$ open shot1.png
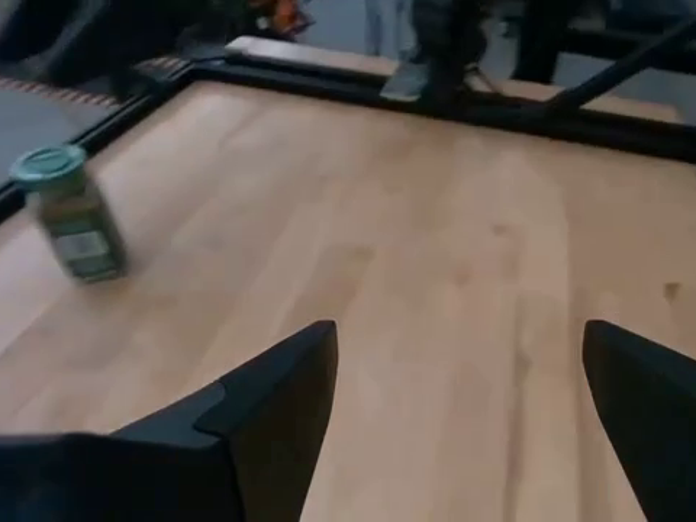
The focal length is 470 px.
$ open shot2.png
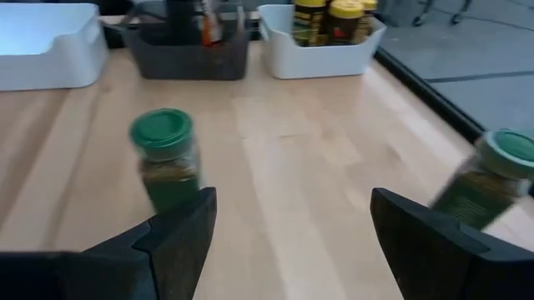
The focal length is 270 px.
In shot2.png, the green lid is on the right.
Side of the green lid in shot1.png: left.
